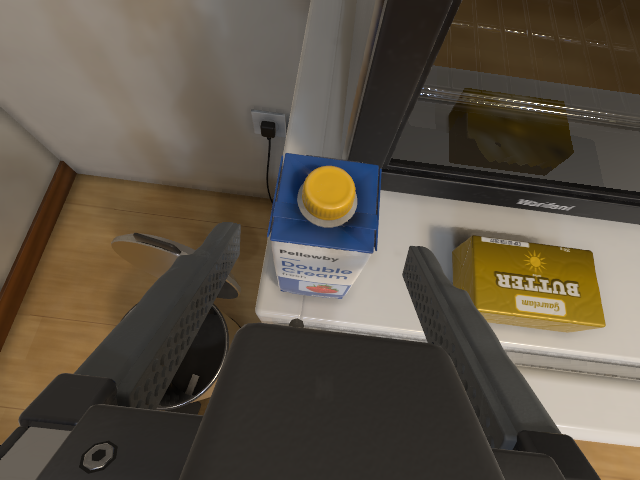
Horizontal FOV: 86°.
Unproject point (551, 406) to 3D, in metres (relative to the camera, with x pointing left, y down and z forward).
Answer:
(-0.184, 0.132, 0.274)

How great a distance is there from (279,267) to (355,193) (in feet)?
0.239

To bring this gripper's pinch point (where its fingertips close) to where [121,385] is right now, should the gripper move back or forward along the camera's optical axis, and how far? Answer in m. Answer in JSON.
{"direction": "back", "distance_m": 0.094}

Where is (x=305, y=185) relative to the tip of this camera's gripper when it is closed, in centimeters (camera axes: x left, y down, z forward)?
(0.9, -3.2, 0.2)

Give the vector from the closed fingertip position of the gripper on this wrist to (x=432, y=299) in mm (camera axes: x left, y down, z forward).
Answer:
(-40, 17, -41)

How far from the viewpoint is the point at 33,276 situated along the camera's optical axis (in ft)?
3.632

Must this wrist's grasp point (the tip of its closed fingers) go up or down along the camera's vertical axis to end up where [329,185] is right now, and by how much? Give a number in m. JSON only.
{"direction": "up", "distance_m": 0.032}

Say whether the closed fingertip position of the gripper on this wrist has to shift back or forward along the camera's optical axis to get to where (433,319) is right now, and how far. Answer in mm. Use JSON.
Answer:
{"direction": "back", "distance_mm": 44}

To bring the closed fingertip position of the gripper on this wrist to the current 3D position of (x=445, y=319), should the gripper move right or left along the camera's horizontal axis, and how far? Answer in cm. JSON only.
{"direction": "right", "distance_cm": 4.0}

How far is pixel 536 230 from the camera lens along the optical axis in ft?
1.066

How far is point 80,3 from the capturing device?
0.627 meters

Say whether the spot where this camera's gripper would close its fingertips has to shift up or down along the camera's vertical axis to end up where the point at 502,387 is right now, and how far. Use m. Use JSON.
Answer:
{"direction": "down", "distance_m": 0.032}

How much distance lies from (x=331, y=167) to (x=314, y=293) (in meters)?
0.126

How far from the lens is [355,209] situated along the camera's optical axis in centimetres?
18.2

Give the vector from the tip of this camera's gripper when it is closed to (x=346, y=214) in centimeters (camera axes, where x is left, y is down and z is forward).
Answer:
(-1.2, -1.8, 1.2)

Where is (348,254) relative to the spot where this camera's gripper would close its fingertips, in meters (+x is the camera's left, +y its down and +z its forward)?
(-0.013, 0.003, 0.011)

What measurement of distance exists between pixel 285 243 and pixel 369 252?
1.70 inches

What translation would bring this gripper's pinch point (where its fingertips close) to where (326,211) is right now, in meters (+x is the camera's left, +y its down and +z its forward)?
(-0.001, -0.019, -0.001)

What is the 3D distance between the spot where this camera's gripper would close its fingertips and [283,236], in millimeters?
22

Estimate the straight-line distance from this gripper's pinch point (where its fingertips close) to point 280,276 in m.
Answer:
0.077
